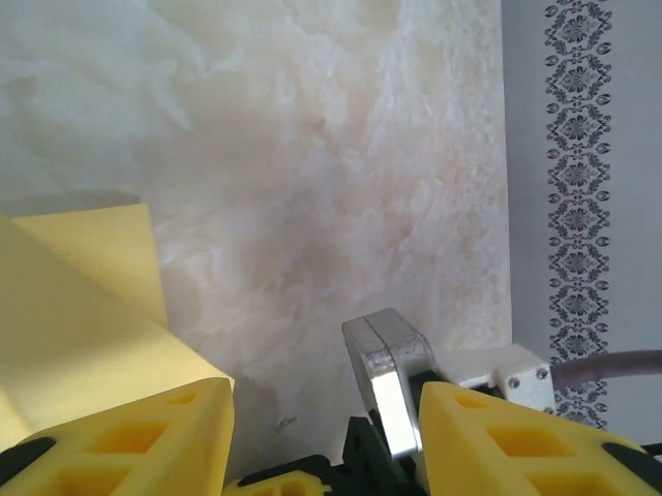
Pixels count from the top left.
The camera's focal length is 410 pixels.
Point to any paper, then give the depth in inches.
(72, 309), 4.9 inches
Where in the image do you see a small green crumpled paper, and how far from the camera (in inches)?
I don't see a small green crumpled paper.
